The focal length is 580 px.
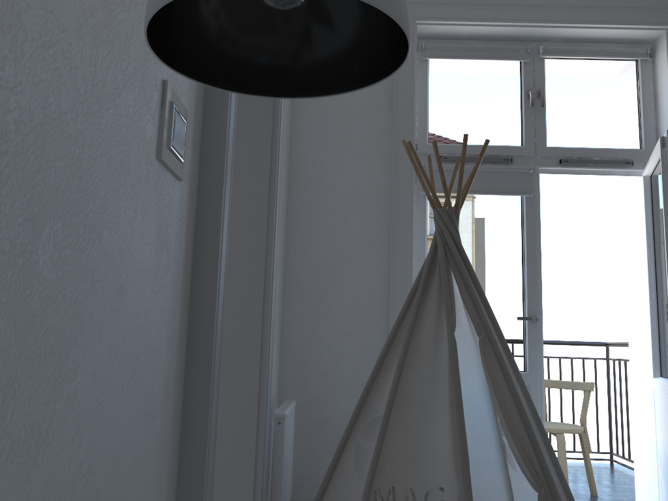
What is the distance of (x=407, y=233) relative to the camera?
109 inches

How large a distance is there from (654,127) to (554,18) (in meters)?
0.77

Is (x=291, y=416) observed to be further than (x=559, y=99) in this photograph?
No

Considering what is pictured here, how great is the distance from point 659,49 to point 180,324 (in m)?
3.00

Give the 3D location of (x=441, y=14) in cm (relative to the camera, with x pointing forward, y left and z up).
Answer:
(293, -54, 122)

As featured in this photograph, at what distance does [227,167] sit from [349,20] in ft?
2.27

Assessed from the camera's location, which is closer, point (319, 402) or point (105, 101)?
point (105, 101)

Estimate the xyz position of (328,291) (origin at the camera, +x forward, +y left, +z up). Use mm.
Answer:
(2760, 26, -175)

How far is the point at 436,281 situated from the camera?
2.05 m

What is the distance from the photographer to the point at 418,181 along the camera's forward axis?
117 inches

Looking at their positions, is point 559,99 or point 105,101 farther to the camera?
point 559,99

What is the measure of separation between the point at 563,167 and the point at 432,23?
39.2 inches

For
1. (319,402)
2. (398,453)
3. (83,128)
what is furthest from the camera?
(319,402)

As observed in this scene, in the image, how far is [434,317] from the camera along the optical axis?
201 cm

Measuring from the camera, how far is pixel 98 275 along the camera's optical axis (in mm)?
684

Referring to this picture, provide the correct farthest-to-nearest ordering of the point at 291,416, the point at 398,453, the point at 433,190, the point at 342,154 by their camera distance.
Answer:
the point at 342,154
the point at 291,416
the point at 433,190
the point at 398,453

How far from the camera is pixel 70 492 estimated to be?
630mm

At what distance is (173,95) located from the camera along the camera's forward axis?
93cm

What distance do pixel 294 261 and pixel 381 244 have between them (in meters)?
0.43

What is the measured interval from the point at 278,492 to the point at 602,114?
2.44 metres

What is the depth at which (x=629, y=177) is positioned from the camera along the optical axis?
10.7ft

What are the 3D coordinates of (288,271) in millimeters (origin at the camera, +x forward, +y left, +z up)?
(2777, 218, -76)

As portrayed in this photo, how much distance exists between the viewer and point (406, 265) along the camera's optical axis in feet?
8.98
